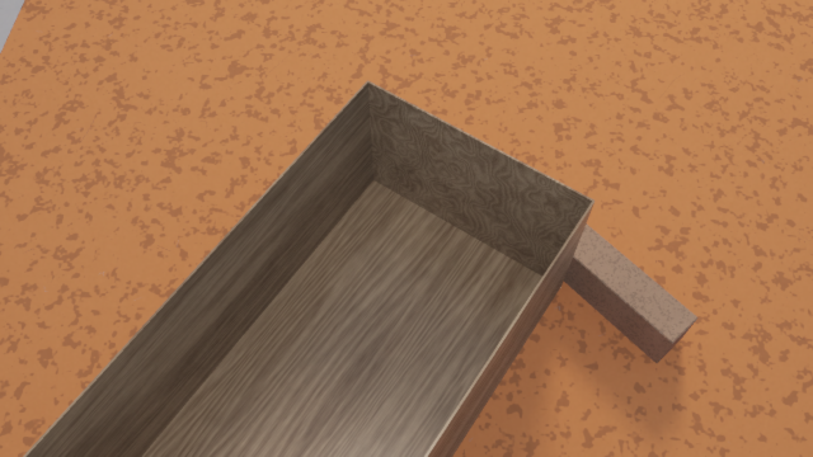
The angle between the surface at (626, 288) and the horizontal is 0°.
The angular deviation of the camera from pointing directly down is 30°.
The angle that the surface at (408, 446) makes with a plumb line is 90°.
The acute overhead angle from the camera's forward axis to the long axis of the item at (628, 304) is 43°.
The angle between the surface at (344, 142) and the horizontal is 90°.
